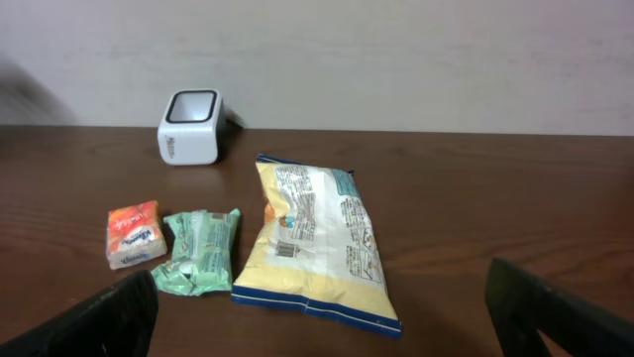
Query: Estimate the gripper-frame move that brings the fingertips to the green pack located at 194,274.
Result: 10.4 cm left; 11.9 cm down; 14.4 cm forward
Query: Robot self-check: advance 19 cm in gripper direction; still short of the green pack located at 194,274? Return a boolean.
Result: false
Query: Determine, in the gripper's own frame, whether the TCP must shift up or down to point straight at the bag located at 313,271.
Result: down
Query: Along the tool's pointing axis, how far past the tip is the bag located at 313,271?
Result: ~12.2 cm
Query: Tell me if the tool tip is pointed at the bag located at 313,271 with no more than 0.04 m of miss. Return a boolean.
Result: false
